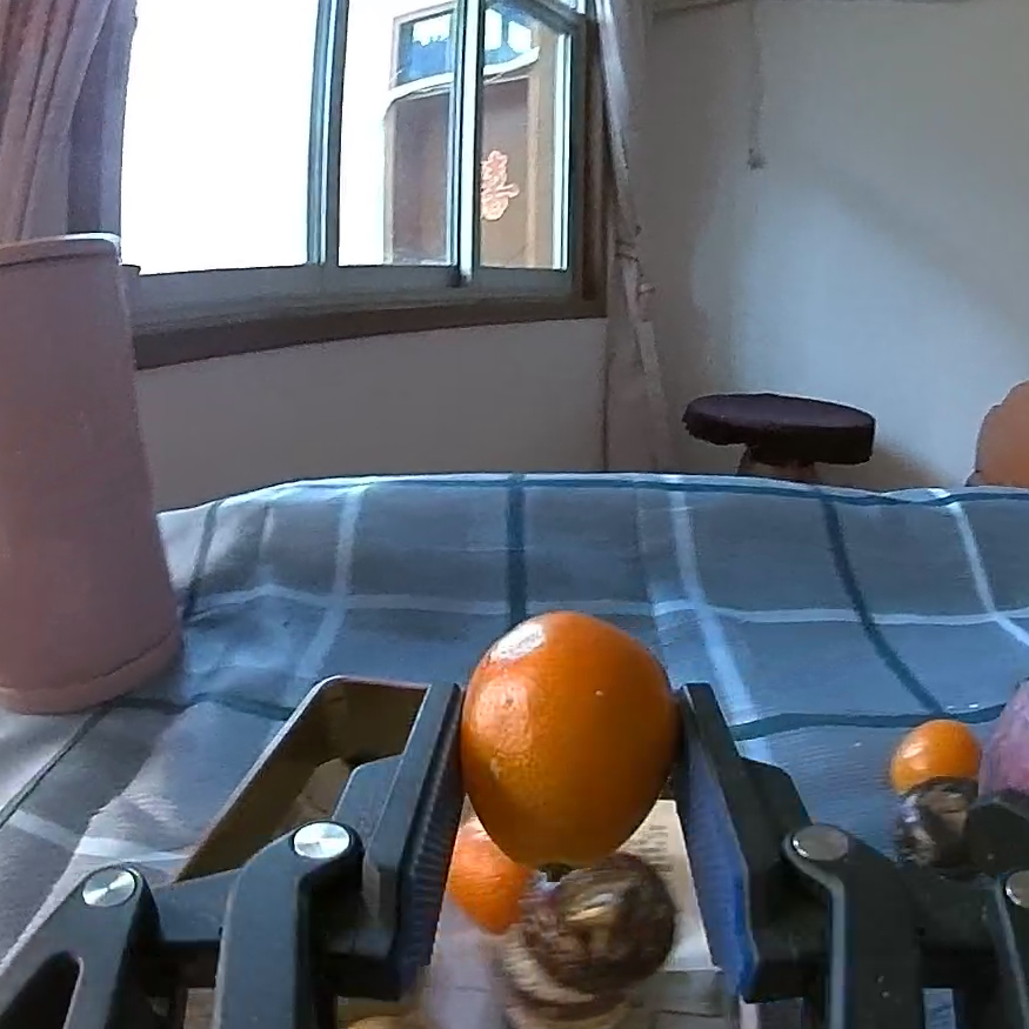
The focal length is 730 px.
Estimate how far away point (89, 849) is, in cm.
20.4
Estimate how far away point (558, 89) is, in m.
2.142
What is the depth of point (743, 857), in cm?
7.5
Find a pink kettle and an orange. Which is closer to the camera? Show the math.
Pink kettle: at (48, 585), depth ≈ 28.4 cm
Orange: at (570, 727), depth ≈ 9.8 cm
Comparison: 9.8 < 28.4
Answer: orange
